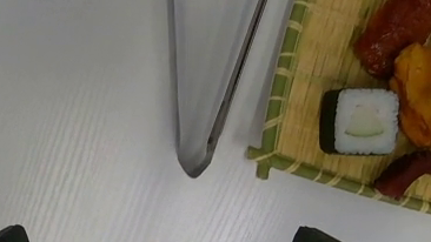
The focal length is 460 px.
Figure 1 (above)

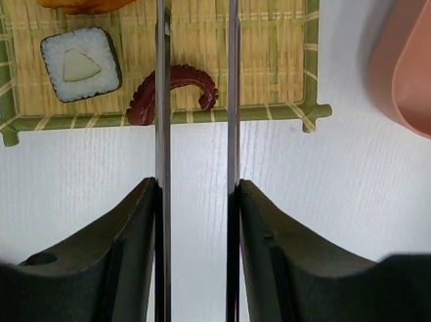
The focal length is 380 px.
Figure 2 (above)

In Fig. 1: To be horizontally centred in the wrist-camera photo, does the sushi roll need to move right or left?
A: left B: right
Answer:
A: left
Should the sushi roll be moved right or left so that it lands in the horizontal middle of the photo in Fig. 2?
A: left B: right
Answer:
B: right
